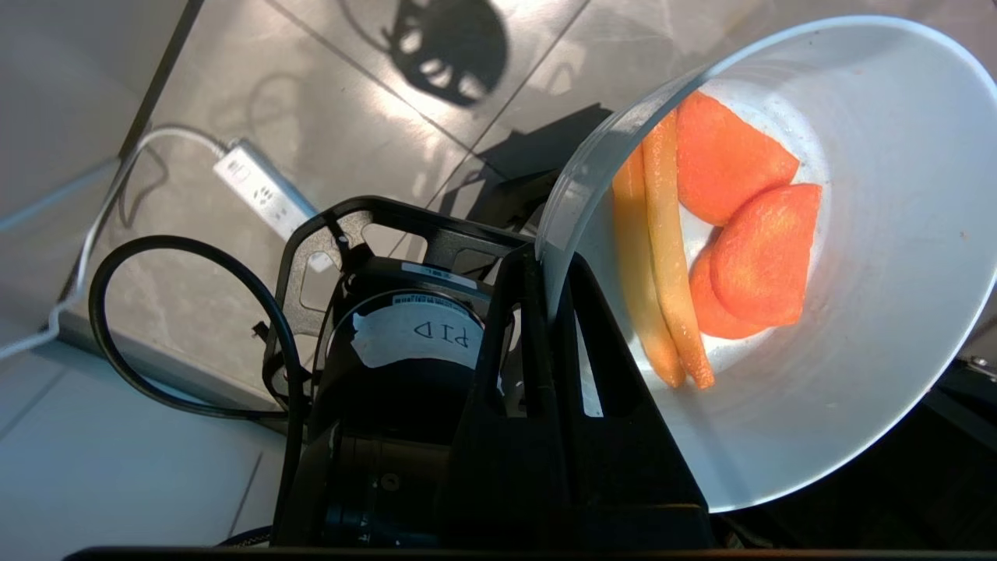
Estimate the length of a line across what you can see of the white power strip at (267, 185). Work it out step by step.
Physical span ≈ 6.6 cm
Edge pixels: (248, 205), (280, 173)
Span in pixels = √((280 − 248)² + (205 − 173)²) = 45 px
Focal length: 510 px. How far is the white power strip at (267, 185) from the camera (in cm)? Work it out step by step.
Depth = focal length × physical span / span in pixels = 510 × 6.6 / 45 = 74.8 cm
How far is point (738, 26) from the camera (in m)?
0.68
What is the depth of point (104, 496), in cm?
71.4
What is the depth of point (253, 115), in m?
0.70
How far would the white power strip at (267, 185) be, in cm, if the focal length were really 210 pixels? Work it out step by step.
Depth = focal length × physical span / span in pixels = 210 × 6.6 / 45 = 30.8 cm
